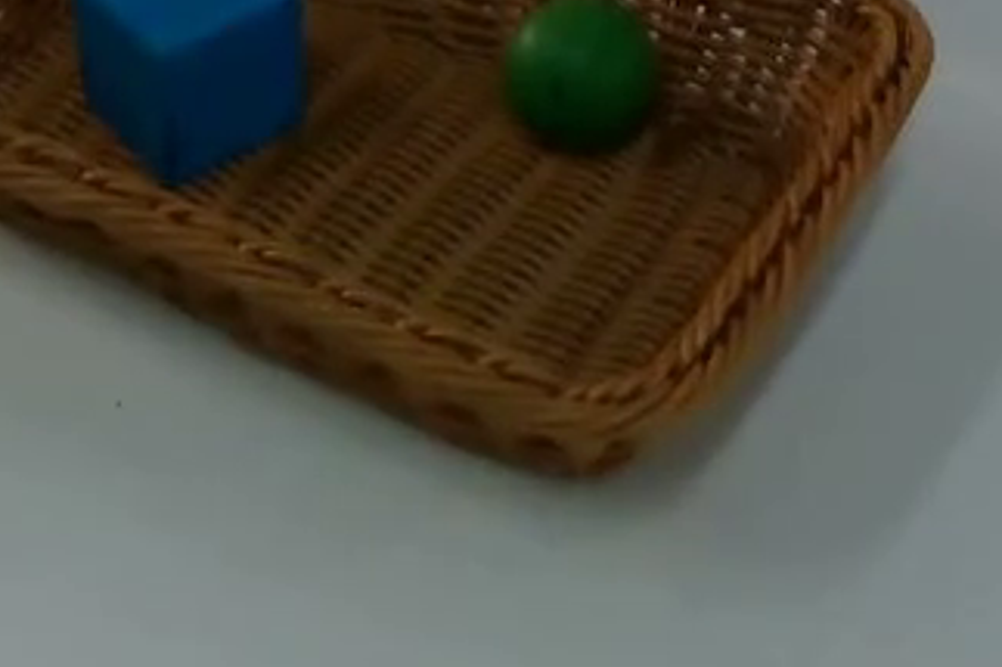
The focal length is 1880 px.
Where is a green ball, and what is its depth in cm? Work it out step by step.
Location: (584, 51)
Edges: (507, 71), (656, 71)
Size in pixels = 656 − 507 = 149 px
True size ≈ 4.3 cm
Depth = focal length × true size ÷ size in pixels = 1880 × 4.3 ÷ 149 = 54.3 cm
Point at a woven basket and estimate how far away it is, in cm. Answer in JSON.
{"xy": [541, 305], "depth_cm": 52.4}
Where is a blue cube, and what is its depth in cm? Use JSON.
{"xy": [190, 20], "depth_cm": 52.5}
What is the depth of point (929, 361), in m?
0.526
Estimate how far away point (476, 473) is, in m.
0.505
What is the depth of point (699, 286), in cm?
52.8
